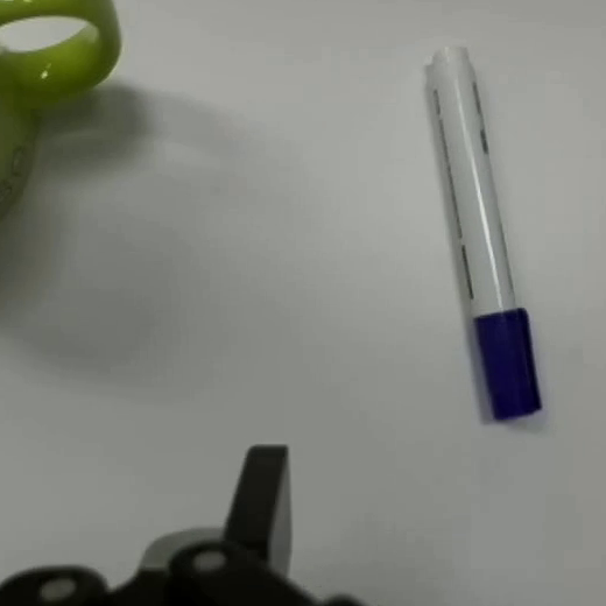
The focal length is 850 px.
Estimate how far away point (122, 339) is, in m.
0.29
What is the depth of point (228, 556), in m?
0.12
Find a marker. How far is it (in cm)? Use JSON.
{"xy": [501, 322], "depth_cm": 29.4}
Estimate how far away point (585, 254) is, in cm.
30.9
